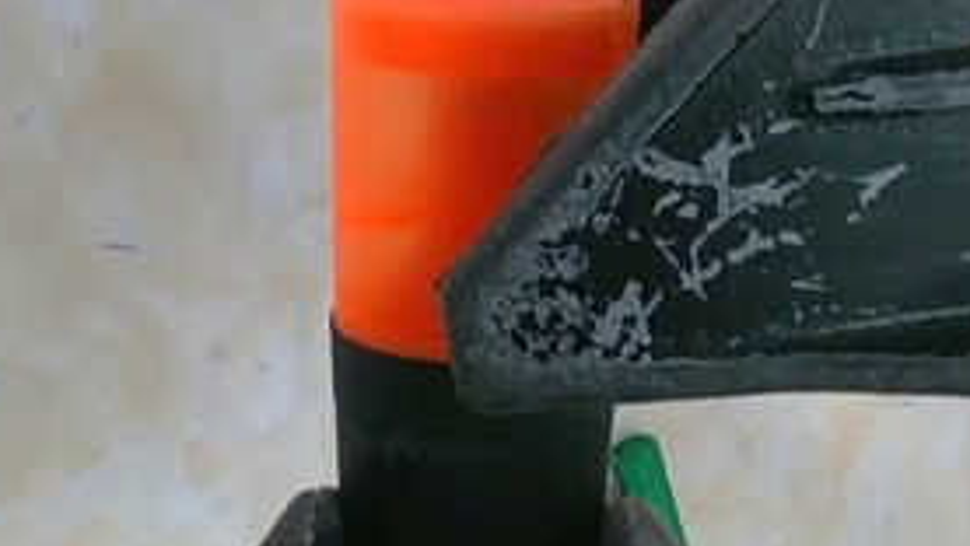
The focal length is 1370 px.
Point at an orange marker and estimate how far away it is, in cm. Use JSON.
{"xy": [460, 61], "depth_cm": 10.8}
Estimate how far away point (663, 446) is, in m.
0.346
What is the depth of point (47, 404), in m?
0.280
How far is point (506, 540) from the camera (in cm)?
13.2
